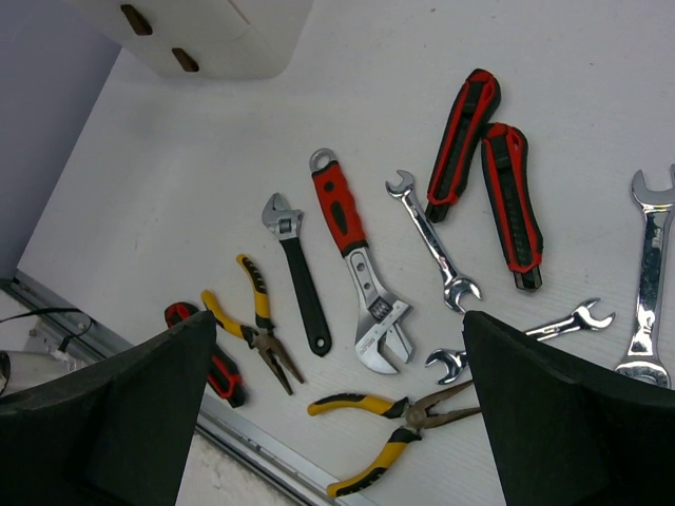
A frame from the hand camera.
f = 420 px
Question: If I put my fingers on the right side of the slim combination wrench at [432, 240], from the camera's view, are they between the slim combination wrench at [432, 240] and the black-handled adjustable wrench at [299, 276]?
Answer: no

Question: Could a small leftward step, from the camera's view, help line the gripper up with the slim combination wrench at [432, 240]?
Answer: no

